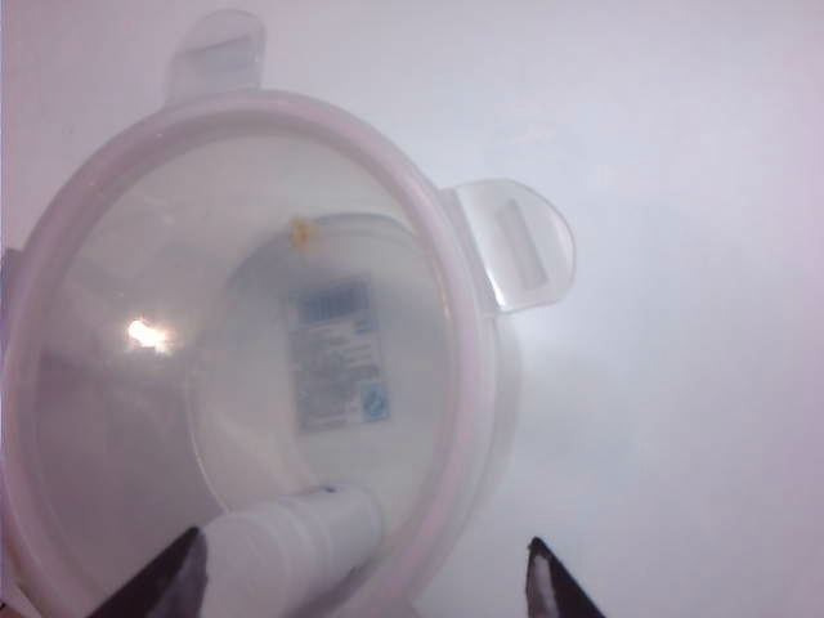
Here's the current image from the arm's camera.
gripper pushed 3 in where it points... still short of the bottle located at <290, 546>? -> no
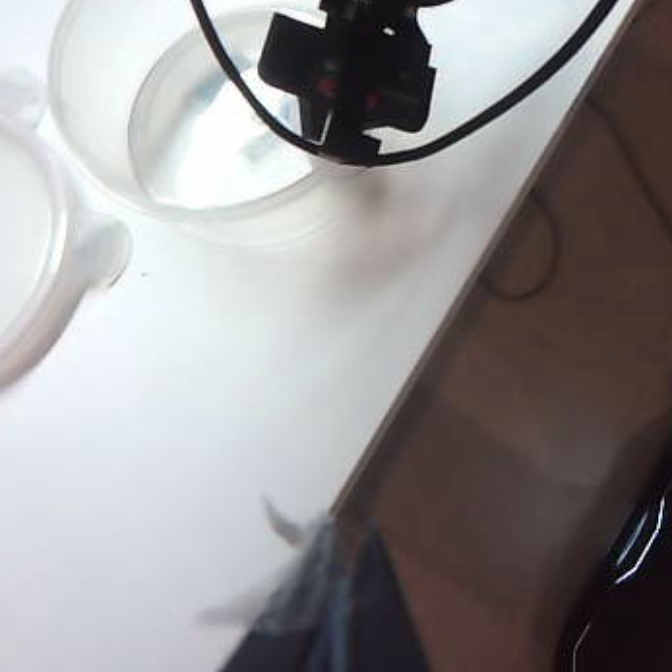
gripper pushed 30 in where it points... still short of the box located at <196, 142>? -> no
